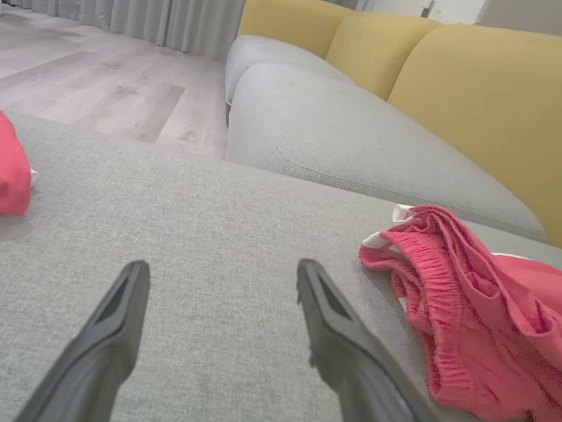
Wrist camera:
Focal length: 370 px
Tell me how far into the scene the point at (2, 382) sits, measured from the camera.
Somewhere near 0.13 meters.
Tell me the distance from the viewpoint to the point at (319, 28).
2.68 meters.
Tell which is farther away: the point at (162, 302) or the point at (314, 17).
The point at (314, 17) is further.
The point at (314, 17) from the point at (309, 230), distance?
Roughly 2.68 meters.
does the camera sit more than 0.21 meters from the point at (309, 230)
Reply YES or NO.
YES
